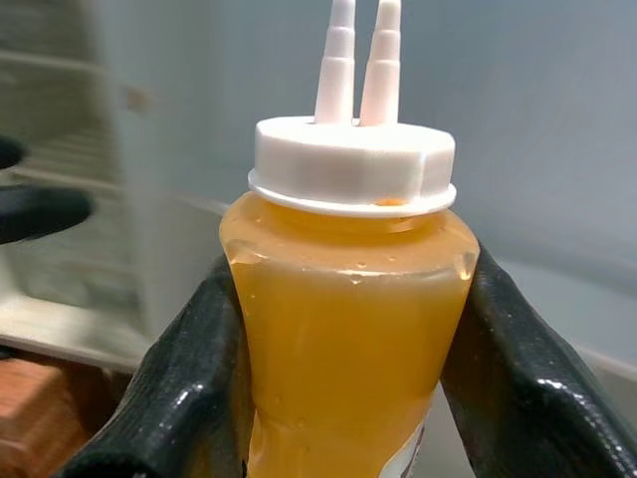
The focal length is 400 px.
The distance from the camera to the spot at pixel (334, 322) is 6.1 cm.
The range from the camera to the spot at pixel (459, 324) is 7.2 cm.
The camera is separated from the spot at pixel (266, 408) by 7.4 cm.
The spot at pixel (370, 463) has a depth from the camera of 7.9 cm.
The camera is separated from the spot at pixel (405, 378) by 6.9 cm.
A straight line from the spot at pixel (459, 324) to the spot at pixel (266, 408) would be 3.8 cm long.
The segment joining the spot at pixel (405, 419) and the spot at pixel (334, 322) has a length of 3.0 cm.
